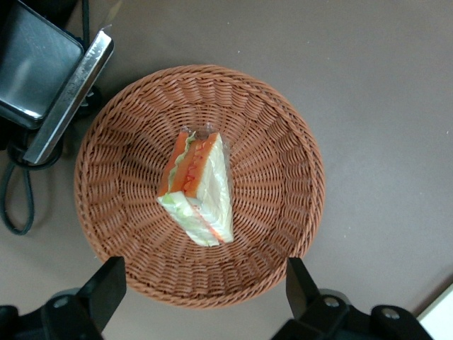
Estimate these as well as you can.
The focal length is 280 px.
After a forward step of 12 cm, would the gripper's fingertips sit beyond the basket located at (268, 142)?
[A] Yes
[B] No
-> [B] No
Seen in this image, does the basket located at (268, 142) lie left or right of the gripper?
[A] left
[B] right
-> [B] right
Depth relative to the camera, the sandwich vs the basket located at (268, 142): closer or farther?
[A] closer
[B] farther
-> [A] closer
Is the robot hand farther right than the sandwich?
[A] Yes
[B] No
-> [A] Yes
Should the gripper move down or up in the image to stay away from the basket located at (268, 142)?
[A] down
[B] up
-> [A] down
